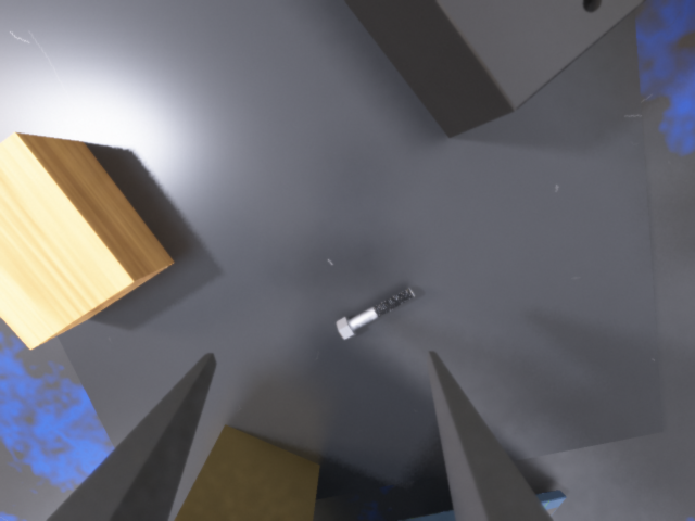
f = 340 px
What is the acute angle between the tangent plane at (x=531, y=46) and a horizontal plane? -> 0°.
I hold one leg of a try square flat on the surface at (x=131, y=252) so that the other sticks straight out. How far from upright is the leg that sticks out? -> 90°.
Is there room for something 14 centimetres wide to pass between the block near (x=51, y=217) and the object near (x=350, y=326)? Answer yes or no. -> No.
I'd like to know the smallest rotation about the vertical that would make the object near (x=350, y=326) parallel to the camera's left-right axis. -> 31°.
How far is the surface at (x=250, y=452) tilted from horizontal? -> 90°.
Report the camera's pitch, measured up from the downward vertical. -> 14°.
